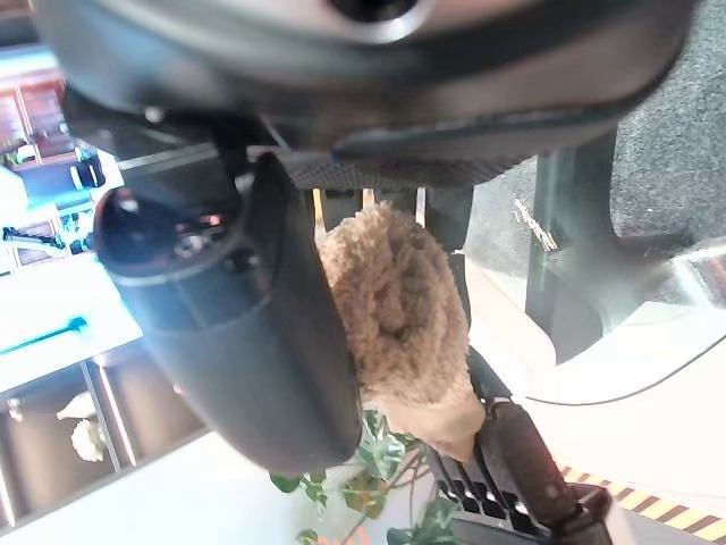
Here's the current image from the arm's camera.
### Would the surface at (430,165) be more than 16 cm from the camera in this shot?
no

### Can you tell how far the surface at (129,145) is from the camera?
around 5.3 cm

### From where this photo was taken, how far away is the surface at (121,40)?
around 4.2 cm

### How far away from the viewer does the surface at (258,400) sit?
around 7.4 cm

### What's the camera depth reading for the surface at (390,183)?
around 8.6 cm

